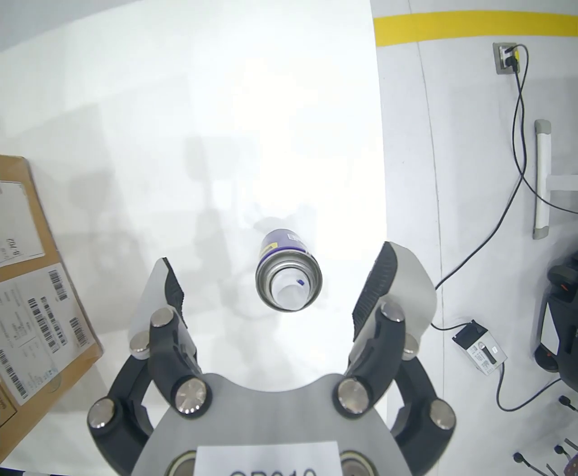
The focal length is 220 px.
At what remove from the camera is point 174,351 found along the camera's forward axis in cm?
7.1

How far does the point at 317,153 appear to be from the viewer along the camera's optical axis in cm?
21.2

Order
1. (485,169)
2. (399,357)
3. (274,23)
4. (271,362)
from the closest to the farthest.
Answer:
(399,357)
(274,23)
(271,362)
(485,169)

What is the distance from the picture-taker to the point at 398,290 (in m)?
0.084

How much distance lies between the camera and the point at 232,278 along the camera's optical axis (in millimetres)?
239

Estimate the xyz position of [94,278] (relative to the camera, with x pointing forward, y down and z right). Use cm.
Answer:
(22.7, 4.0, -20.2)

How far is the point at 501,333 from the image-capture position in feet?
3.122

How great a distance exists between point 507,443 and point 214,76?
86.82 inches

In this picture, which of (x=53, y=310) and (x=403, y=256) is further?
(x=53, y=310)

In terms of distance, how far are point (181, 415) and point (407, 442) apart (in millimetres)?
66

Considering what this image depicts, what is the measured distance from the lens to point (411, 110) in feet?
2.553

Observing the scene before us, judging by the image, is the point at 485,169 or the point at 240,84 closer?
the point at 240,84

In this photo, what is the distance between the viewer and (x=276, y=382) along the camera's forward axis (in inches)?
10.72

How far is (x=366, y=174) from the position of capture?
221 mm

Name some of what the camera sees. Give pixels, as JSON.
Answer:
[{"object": "socket", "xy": [507, 59]}, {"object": "purple spray can", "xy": [283, 245]}]

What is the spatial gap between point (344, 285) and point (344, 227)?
6.6 cm

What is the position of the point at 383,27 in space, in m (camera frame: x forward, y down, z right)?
(0.732, -0.789, 0.369)

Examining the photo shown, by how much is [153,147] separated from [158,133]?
1.4 centimetres
